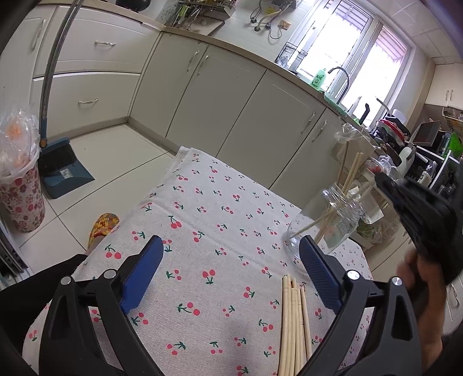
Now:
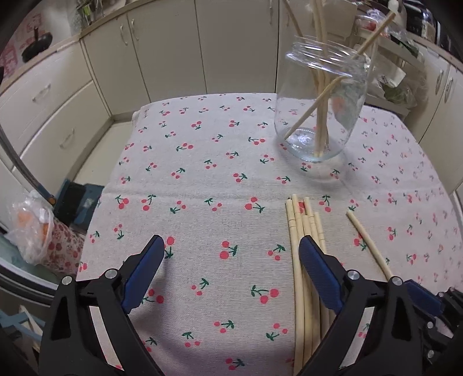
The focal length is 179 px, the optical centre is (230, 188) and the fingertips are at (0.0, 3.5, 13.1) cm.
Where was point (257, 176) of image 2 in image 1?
[269, 255]
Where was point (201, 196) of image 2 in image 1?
[236, 252]
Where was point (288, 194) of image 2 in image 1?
[284, 273]
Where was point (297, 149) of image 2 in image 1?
[293, 248]
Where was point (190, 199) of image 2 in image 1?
[229, 250]
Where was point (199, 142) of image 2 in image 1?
[237, 212]
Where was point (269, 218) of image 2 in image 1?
[273, 282]
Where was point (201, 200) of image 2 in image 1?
[236, 254]
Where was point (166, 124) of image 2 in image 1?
[215, 182]
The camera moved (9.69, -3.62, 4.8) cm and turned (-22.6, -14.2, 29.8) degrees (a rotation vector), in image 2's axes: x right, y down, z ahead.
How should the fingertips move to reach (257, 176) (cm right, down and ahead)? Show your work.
In image 1: (269, 255)
Lens distortion: too large to triangulate
Depth by eye ~ 16.4 cm
Right of the camera = (x - centre x) * depth / focal length = (257 - 230) * 16.4 / 179 = 2.5 cm
Down from the camera = (y - centre y) * depth / focal length = (176 - 188) * 16.4 / 179 = -1.1 cm
From the fingertips = (right, down, depth) - fingertips = (2.5, -1.1, 16.4) - (0.0, 3.5, 13.1) = (2.5, -4.6, 3.3) cm
Would closing now pinch that exact spot? no
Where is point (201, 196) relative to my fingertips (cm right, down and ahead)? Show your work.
In image 1: (236, 252)
Lens distortion: small
Without the rotation = (236, 252) rotated by (22.6, 14.2, -29.8) degrees = (292, 160)
Parallax in x = 292 - 201 = 91 px
Pixels from centre = 292 - 230 = 62 px
Depth = (focal length * move right - pixels from centre * move ahead) / parallax = (179 * 9.69 - 62 * 4.8) / 91 = (1734.51 - 297.6) / 91 = 1436.91 / 91 = 15.8 cm
Right of the camera = (x - centre x) * depth / focal length = (201 - 230) * 15.8 / 179 = -2.6 cm
Down from the camera = (y - centre y) * depth / focal length = (196 - 188) * 15.8 / 179 = 0.7 cm
From the fingertips = (right, down, depth) - fingertips = (-2.6, 0.7, 15.8) - (0.0, 3.5, 13.1) = (-2.6, -2.8, 2.7) cm
Would closing now pinch that exact spot? no
